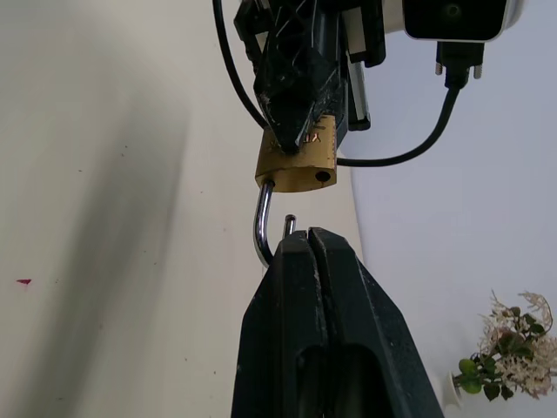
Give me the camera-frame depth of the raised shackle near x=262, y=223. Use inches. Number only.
3.9

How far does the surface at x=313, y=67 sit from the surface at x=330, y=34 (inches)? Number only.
1.0

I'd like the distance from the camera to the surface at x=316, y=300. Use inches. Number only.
2.6

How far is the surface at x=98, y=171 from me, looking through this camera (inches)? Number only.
9.4

